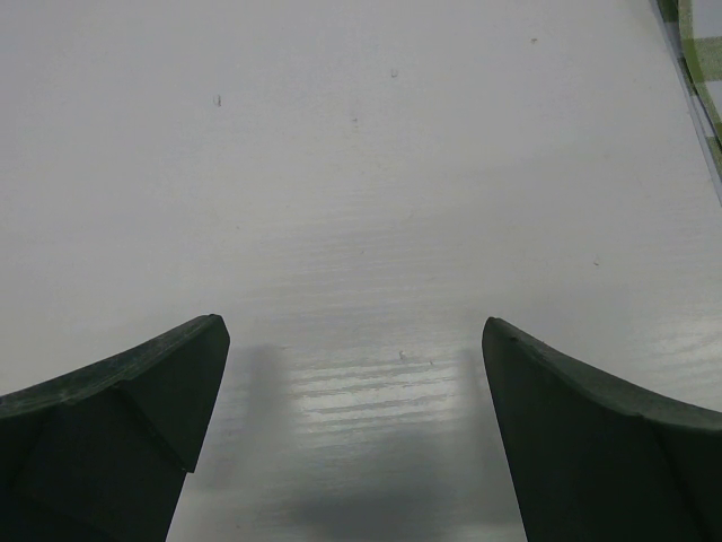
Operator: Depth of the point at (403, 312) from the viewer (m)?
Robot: Roughly 0.184 meters.
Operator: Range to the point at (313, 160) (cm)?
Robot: Roughly 21.1 centimeters from the viewpoint.
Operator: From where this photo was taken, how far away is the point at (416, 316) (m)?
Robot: I'd say 0.183 meters.
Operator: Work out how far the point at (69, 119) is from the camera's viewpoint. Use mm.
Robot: The camera is 228 millimeters from the point at (69, 119).
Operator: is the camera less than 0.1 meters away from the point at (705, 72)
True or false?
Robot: false
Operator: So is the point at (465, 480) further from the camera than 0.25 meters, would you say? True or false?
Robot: false
